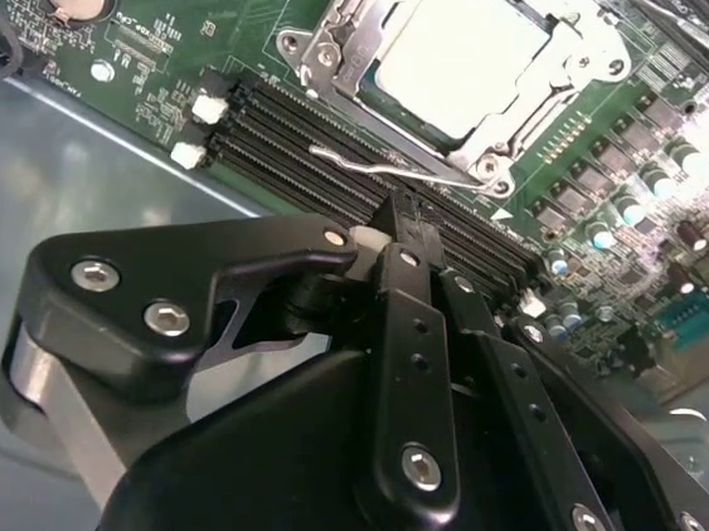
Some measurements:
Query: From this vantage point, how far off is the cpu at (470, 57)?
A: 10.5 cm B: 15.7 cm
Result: B: 15.7 cm
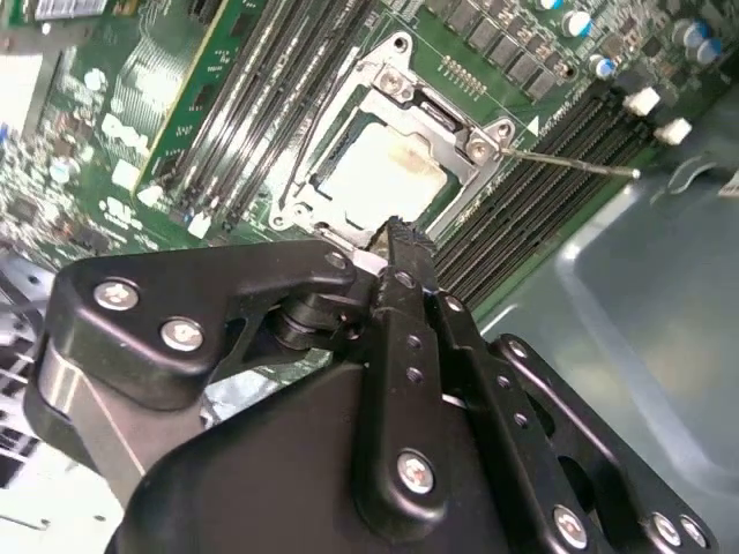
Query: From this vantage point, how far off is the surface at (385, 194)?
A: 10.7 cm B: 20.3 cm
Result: B: 20.3 cm
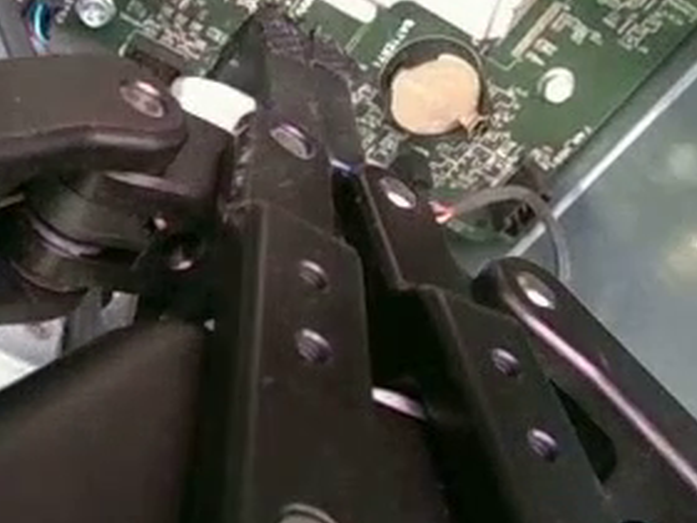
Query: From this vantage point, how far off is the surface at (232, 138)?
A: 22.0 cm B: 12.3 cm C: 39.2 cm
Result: B: 12.3 cm
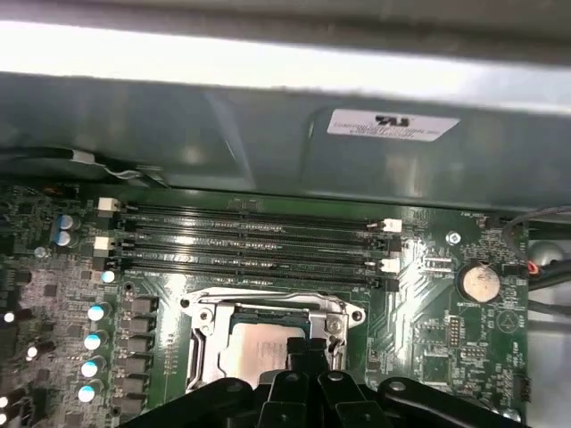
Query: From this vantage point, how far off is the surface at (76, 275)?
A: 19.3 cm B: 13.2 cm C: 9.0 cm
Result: A: 19.3 cm
